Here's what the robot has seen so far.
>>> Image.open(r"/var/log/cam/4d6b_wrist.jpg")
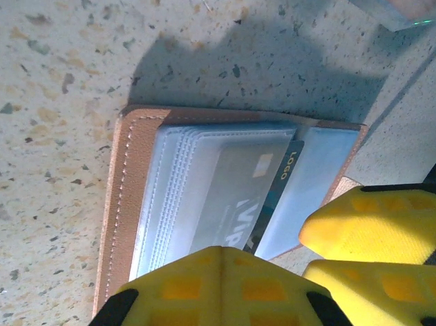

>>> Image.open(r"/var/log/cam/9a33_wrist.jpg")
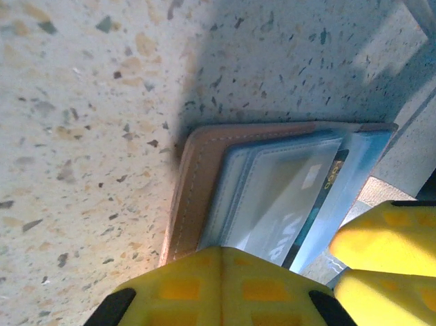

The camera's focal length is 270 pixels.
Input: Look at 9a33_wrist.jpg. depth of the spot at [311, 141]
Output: Around 9.6 cm
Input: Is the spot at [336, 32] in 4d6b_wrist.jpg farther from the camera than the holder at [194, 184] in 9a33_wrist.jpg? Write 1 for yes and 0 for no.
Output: 1
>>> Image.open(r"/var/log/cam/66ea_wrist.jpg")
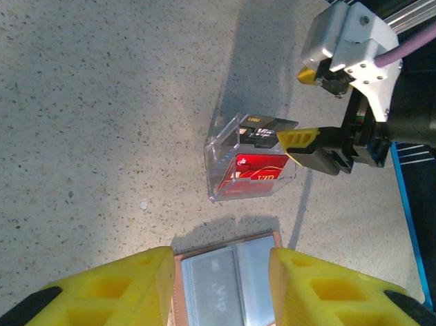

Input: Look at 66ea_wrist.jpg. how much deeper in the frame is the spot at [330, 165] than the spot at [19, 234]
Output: Around 4.9 cm
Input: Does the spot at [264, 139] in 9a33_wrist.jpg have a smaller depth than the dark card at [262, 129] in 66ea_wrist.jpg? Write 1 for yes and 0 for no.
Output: 1
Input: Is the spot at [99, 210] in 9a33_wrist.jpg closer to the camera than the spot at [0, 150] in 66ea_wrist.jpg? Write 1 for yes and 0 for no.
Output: 1
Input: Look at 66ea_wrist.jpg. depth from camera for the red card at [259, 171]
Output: Around 31.3 cm
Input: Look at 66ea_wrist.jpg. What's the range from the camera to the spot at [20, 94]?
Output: Around 21.3 cm
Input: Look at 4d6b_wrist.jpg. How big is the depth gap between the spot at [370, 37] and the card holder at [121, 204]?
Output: Around 5.2 cm
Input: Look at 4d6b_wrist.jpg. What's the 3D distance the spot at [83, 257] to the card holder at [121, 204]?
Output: Around 2.8 cm
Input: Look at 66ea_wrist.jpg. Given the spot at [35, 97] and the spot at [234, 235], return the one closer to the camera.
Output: The spot at [35, 97]
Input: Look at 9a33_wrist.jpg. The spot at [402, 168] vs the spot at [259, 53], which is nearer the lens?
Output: The spot at [259, 53]
